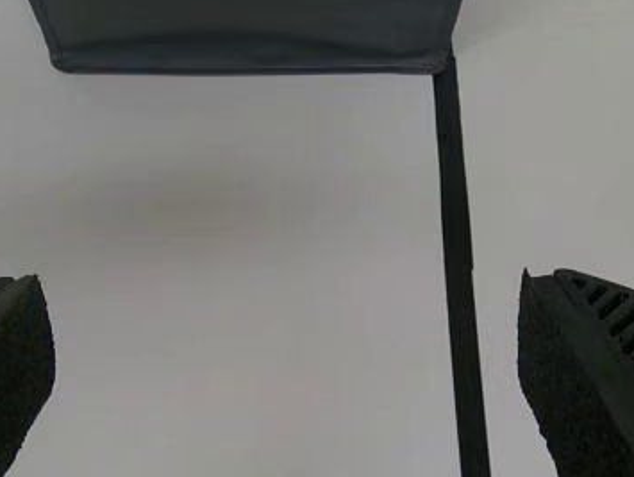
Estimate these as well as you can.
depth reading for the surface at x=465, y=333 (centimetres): 45.2
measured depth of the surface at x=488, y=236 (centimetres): 48.2
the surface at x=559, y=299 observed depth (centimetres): 10.3
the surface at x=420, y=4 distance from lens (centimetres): 47.4
